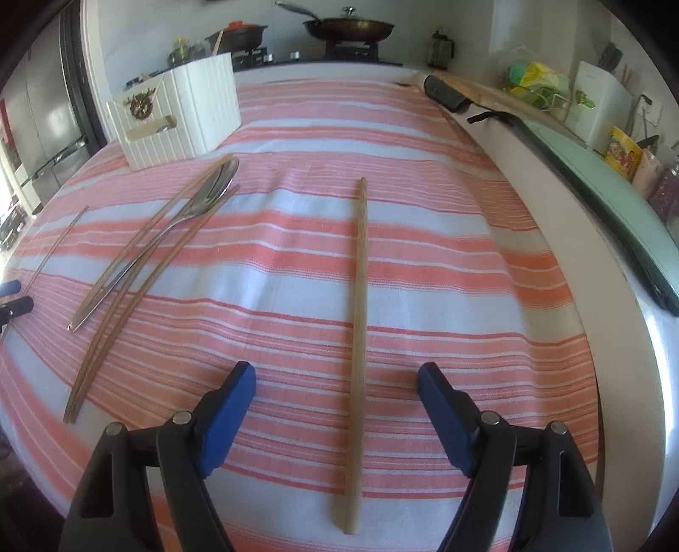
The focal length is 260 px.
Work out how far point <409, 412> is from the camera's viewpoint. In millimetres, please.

roughly 104 millimetres

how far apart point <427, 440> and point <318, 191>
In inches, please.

roughly 7.2 inches

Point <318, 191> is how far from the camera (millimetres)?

roughly 195 millimetres

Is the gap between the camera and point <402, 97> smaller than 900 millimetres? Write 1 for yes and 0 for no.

1

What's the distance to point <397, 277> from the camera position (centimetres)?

roughly 14.6 centimetres

